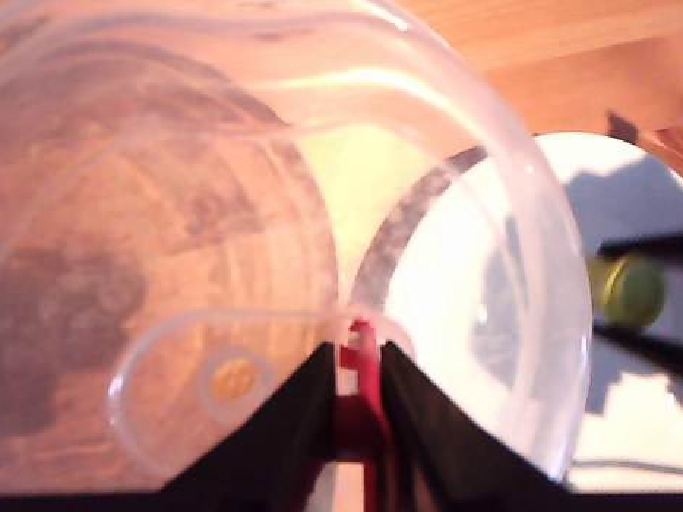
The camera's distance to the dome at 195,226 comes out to 10.4 inches.
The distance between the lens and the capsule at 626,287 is 10.1 inches.
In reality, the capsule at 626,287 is 1.2 inches wide.
